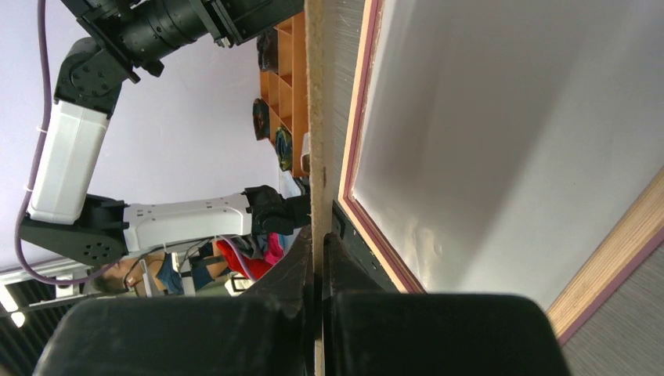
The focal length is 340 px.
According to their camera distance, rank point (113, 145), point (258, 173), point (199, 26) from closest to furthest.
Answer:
1. point (199, 26)
2. point (113, 145)
3. point (258, 173)

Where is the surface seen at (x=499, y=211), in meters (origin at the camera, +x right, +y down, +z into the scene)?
(0.143, 0.016, 0.280)

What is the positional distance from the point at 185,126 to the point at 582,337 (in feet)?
2.61

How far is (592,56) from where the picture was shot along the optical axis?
0.20 metres

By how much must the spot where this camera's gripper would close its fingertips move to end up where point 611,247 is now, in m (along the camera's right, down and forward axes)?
(0.178, 0.016, 0.057)

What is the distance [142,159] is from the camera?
0.79 m

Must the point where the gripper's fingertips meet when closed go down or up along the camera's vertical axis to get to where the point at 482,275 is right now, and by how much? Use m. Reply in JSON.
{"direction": "down", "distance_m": 0.058}

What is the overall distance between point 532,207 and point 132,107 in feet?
2.52

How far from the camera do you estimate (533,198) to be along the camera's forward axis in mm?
249

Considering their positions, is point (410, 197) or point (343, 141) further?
point (343, 141)

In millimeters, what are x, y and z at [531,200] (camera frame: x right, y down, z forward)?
(152, 6, 251)

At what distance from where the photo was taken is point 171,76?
2.375ft

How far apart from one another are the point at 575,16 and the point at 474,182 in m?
0.14

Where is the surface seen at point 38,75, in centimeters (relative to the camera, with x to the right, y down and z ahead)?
(-54.7, -22.1, 63.3)

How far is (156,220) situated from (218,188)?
0.39m

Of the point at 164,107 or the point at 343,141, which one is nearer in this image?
the point at 343,141

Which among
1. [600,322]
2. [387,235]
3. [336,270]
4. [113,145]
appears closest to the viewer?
[336,270]

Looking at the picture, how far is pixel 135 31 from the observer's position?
36.4cm

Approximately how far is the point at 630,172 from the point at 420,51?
21.0 centimetres

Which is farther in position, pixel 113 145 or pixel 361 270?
pixel 113 145

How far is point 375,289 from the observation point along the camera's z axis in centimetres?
8.0

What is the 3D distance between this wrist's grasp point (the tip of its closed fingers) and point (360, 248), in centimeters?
41.1

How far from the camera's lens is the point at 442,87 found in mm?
317

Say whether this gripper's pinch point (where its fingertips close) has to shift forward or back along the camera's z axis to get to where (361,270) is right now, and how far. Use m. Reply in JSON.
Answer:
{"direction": "back", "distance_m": 0.057}

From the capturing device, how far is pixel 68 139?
40.0cm

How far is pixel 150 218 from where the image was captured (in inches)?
20.47

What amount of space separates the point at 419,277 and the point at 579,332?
185mm
